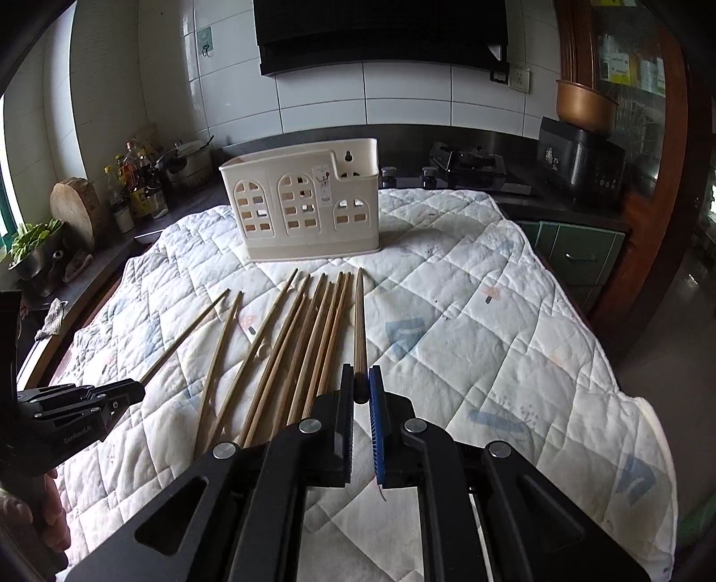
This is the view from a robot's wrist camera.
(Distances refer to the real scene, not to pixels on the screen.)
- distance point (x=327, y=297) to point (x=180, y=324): 0.184 metres
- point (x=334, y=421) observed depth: 0.079 metres
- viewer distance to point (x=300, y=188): 0.293 metres
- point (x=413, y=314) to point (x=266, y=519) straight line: 0.245 metres
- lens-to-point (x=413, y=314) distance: 0.271 metres
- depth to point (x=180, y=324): 0.281 metres
